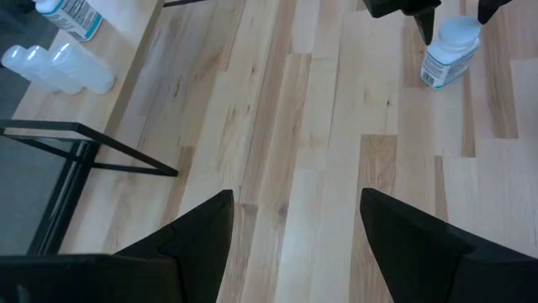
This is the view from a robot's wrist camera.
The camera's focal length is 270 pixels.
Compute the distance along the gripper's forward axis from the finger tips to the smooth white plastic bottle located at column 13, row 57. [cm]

around 25.9 centimeters

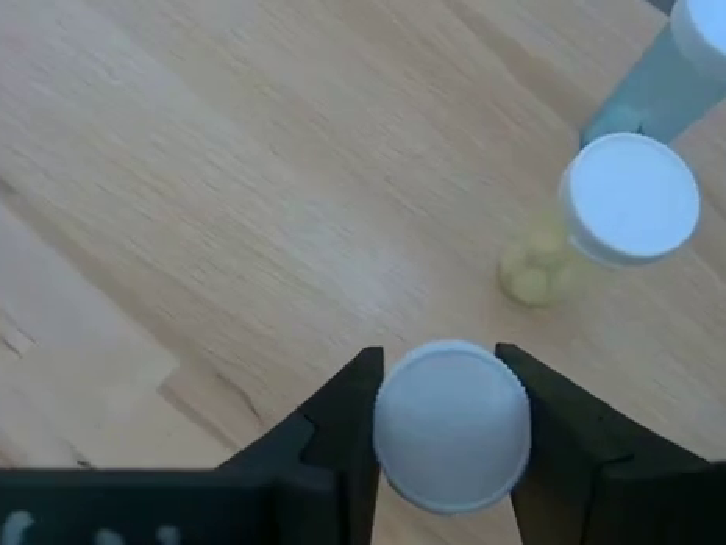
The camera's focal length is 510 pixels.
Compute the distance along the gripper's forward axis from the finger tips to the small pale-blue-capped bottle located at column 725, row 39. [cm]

around 2.1 centimeters

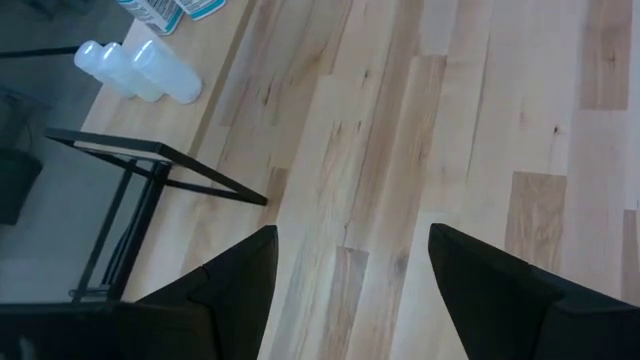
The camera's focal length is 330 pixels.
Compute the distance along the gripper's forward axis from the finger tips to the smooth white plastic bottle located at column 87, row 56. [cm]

around 25.8 centimeters

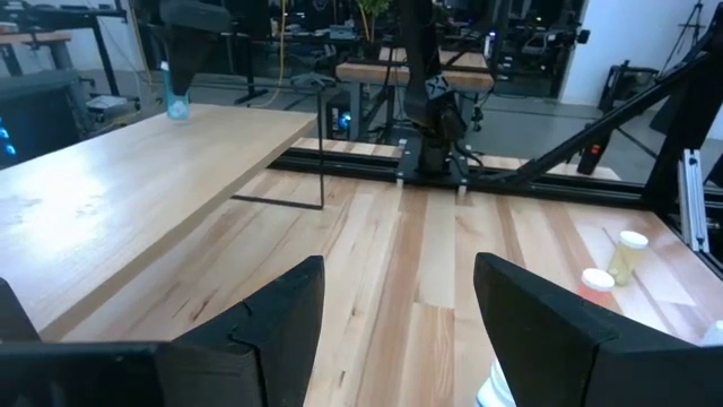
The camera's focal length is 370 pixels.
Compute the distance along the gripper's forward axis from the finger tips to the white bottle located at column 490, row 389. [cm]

around 8.3 centimeters

